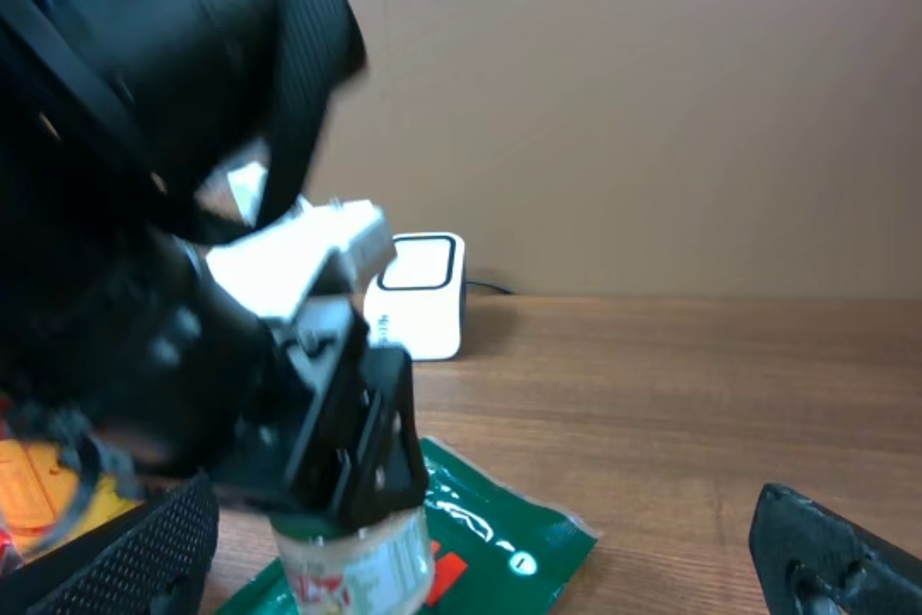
Operator: Gripper needs to go left or right to reach the bottle near x=33, y=486?
A) right B) left
Robot: B
Operator: Determine the left-right offset of the white barcode scanner near x=415, y=296 from the fingertips.
A) left 2.6 inches B) right 2.6 inches
Robot: A
Operator: How far ahead of your fingertips is the white barcode scanner near x=415, y=296, counting only the way the gripper faces?
A) 42.3 inches B) 25.6 inches C) 15.5 inches D) 9.4 inches
Robot: C
